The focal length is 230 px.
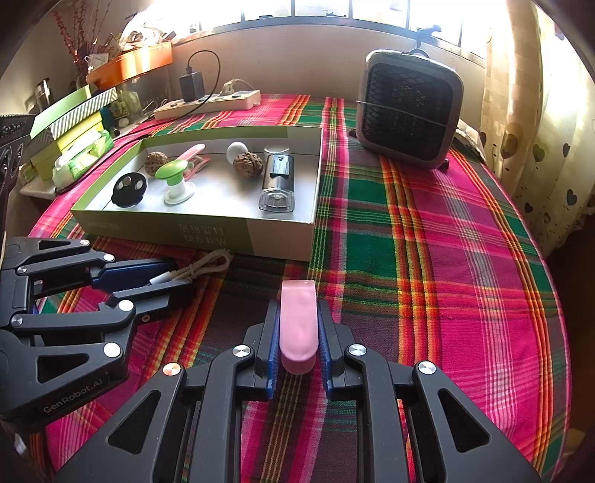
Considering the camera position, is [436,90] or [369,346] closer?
[369,346]

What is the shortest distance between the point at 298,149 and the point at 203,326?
0.654ft

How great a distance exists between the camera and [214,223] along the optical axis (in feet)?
0.43

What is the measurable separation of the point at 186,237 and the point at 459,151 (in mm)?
426

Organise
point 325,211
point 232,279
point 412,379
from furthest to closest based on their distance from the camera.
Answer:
point 325,211, point 232,279, point 412,379

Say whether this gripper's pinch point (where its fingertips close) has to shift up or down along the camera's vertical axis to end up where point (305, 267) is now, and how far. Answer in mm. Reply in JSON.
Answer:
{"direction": "up", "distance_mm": 25}

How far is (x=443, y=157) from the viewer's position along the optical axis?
204 millimetres

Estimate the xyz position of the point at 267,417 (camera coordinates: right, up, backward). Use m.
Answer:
(-0.014, -0.085, -0.092)

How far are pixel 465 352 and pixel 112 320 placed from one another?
195 millimetres

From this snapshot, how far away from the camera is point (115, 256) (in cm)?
15.5

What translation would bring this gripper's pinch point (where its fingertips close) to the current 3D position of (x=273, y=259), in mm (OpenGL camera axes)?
(-16, 29, -24)

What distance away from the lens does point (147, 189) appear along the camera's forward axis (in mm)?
212

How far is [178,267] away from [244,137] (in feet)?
0.54

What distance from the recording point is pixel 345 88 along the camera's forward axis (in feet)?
1.51

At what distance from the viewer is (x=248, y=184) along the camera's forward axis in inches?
8.12

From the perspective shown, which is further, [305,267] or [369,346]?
[305,267]

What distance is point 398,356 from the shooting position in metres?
0.11

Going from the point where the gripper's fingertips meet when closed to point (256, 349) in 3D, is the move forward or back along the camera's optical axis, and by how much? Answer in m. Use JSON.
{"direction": "back", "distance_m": 0.047}

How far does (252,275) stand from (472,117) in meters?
0.66

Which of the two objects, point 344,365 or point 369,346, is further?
point 369,346

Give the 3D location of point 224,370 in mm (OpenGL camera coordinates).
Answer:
(-24, -41, -67)

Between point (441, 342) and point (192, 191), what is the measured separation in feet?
0.77

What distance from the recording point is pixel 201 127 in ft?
1.05

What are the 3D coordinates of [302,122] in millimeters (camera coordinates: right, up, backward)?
(11, 198, -320)

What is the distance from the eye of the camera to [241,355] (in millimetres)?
76

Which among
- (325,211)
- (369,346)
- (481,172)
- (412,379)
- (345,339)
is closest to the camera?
(412,379)

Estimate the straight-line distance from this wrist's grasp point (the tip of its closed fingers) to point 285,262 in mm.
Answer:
37
